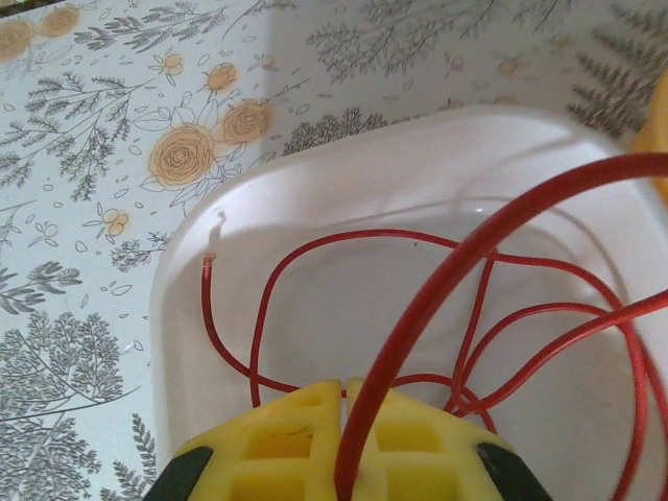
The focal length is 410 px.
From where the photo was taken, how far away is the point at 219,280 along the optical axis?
0.162 metres

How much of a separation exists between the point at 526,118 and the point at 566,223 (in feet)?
0.162

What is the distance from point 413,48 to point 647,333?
0.183 metres

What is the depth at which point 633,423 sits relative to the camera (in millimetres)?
155

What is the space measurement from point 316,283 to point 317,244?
0.71 inches

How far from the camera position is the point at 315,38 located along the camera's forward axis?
9.62 inches

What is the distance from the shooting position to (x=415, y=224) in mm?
189

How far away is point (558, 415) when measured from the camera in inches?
6.31

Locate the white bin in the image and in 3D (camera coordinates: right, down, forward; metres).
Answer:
(344, 168), at (0.003, -0.031, 0.151)

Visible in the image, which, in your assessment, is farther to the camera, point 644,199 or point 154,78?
point 154,78

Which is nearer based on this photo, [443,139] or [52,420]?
[443,139]

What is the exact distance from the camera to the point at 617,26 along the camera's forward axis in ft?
0.707

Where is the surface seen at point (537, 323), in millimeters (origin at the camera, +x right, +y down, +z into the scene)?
(85, 31, 172)

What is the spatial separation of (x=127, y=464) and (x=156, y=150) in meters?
0.165

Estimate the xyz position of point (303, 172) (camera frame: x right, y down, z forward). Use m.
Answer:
(-0.012, -0.028, 0.146)

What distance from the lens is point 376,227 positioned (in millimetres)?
188

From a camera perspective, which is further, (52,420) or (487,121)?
(52,420)

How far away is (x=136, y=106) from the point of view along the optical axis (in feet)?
0.816
